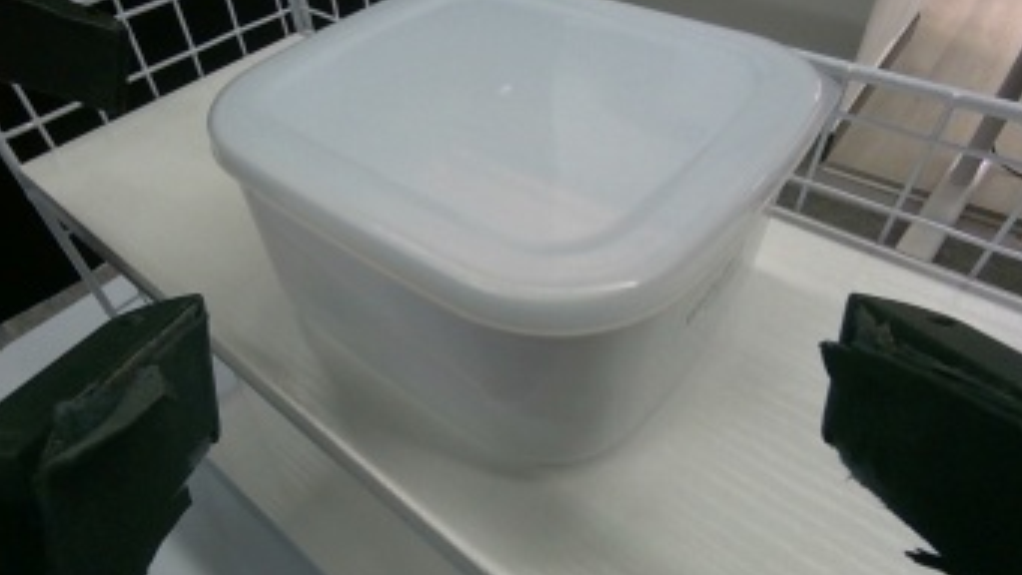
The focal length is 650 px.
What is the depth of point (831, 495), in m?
0.145
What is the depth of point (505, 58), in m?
0.168
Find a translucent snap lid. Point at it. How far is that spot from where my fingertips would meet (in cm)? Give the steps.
Where the fingertips would meet: at (514, 331), depth: about 11.2 cm
Translucent snap lid: at (519, 133), depth: about 14.5 cm
Forward = object depth - fingertip depth = 14.5 - 11.2 = 3.3 cm
Right of the fingertips: about 0.4 cm
Down from the fingertips: about -4.2 cm
Distance = sqrt(forward^2 + right^2 + down^2) = sqrt(3.3^2 + 0.4^2 + (-4.2)^2) = 5.4 cm
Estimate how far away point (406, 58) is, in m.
0.170
